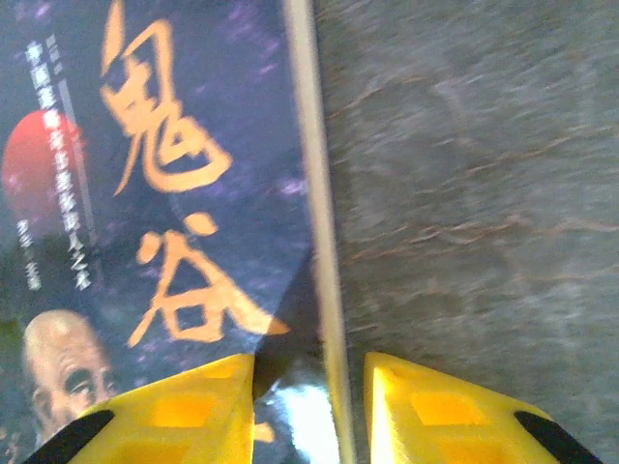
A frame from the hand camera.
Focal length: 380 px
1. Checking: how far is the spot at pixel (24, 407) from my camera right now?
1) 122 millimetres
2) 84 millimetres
1)
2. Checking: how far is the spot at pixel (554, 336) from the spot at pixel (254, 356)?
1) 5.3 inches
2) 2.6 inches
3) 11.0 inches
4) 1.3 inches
2)
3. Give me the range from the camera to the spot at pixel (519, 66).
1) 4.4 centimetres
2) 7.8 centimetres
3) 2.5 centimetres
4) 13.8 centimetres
2)
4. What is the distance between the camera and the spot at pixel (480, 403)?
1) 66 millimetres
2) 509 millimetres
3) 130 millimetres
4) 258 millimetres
1)
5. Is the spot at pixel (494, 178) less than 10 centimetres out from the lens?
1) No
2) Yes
2)
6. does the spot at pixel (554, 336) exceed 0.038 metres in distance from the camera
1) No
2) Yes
2)
